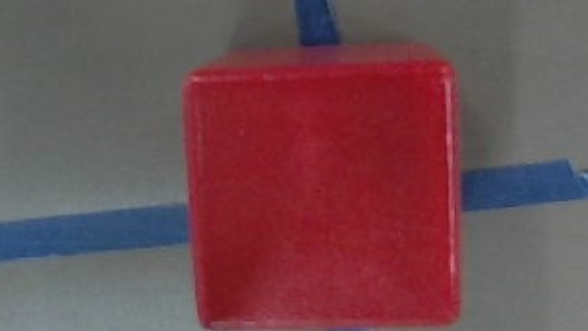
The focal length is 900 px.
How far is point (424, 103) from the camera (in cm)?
15.9
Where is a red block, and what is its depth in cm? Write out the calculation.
Location: (320, 150)
Opposite edges: (190, 192), (456, 183)
Size in pixels = sqrt((456 - 190)^2 + (192 - 183)^2) = 266 px
Actual size: about 4.8 cm
Depth = focal length * actual size / size in pixels = 900 * 4.8 / 266 = 16.2 cm
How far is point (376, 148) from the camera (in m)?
0.161
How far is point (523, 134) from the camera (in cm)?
20.8
